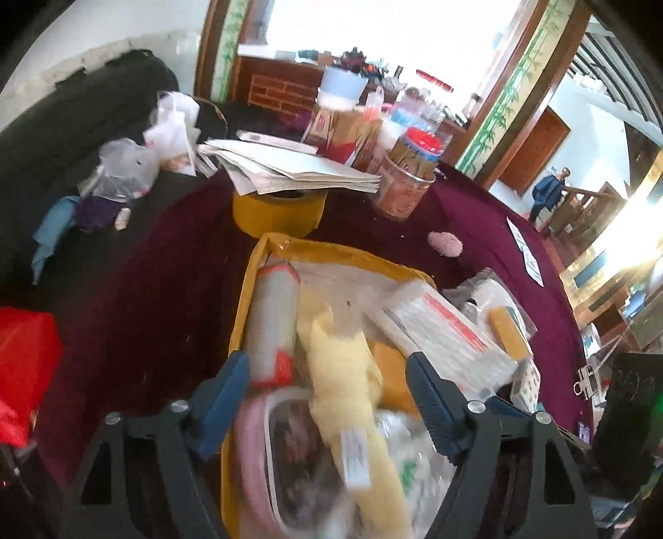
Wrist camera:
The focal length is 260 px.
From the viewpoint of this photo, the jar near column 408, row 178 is 30.8 centimetres away.
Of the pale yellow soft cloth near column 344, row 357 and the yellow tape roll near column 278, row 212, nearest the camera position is the pale yellow soft cloth.
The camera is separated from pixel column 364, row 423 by 12.2 centimetres.
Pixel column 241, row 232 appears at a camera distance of 26.0 centimetres.
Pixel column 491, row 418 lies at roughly 6.2 centimetres from the camera.
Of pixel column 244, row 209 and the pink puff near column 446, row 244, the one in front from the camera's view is pixel column 244, row 209.
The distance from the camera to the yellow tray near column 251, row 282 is 17.6 centimetres.
